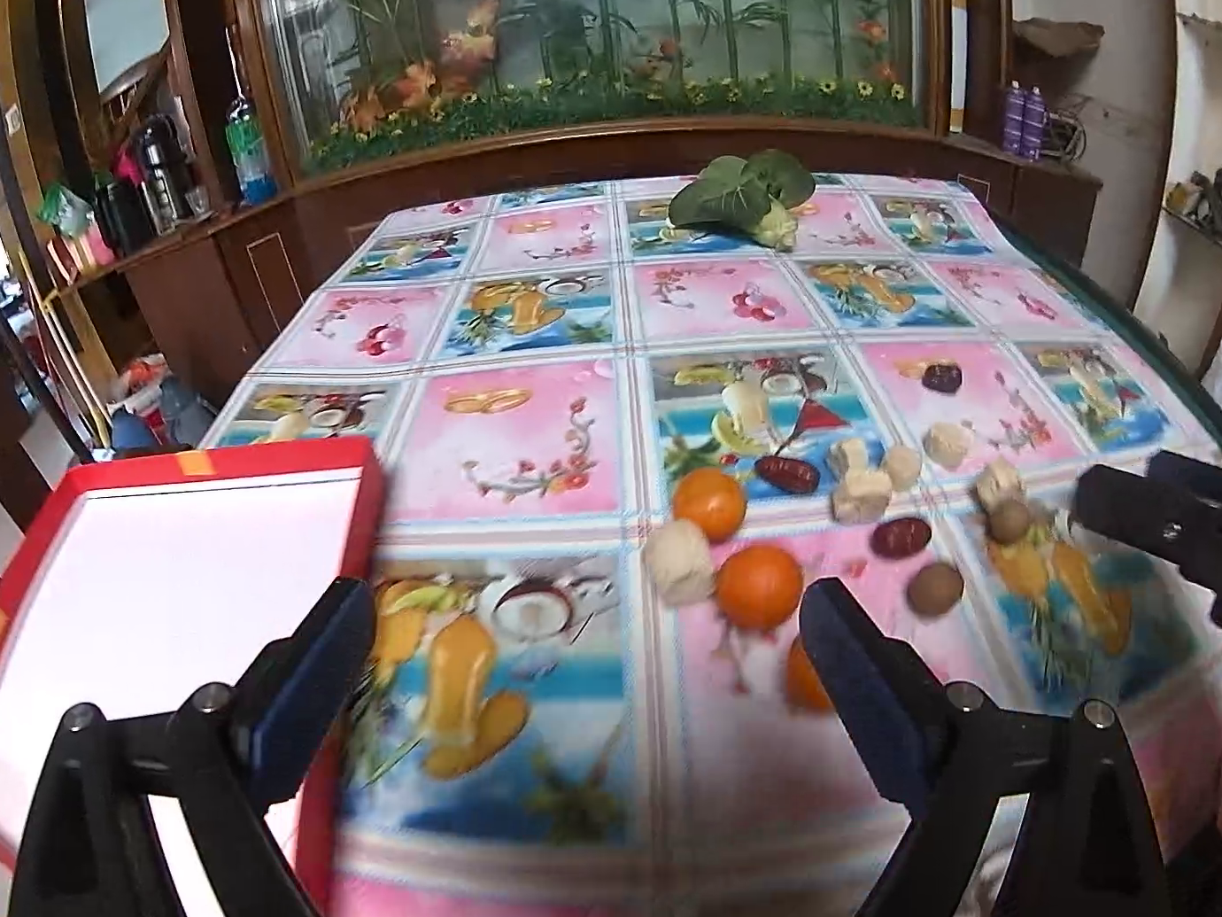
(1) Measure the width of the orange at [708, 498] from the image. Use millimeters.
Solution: 31 mm
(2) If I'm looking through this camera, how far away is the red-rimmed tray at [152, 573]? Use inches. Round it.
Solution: 9 in
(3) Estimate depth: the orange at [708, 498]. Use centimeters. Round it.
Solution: 22 cm
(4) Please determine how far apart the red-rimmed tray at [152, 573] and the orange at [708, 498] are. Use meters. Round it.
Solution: 0.29 m
